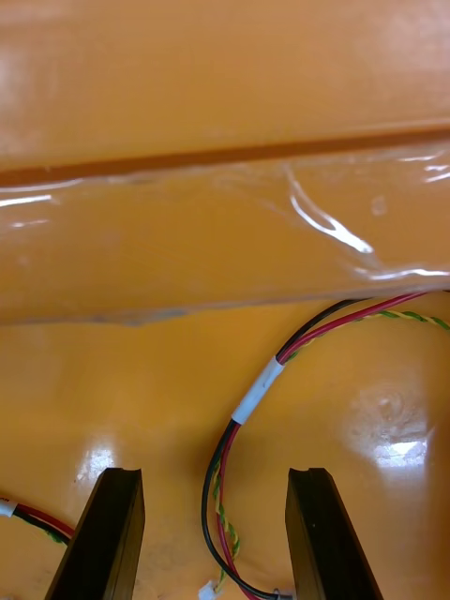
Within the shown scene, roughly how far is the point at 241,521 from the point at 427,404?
77 millimetres

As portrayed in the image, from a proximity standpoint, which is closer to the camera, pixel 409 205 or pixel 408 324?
pixel 409 205

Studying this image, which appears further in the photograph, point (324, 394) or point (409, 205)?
point (324, 394)

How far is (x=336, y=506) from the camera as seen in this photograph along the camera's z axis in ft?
0.29

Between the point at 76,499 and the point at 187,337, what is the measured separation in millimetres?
73

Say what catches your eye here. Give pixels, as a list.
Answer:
- red-and-yellow cable (256, 394)

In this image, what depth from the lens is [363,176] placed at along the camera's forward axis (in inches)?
1.49

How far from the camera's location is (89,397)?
0.385 feet

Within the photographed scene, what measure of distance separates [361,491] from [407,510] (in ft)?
0.07

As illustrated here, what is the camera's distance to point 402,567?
14.1 centimetres

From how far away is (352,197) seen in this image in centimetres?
3.8

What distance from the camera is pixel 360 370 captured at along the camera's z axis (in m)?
0.12

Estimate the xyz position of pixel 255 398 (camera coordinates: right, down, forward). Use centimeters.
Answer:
(1.2, 3.1, 11.6)

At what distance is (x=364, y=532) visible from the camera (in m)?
0.14

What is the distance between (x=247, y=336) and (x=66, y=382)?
2.30 inches

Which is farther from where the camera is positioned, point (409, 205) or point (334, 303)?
point (334, 303)

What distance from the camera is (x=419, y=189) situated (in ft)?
0.12

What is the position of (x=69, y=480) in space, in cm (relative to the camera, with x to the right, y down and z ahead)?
(-5.1, 6.2, 12.6)
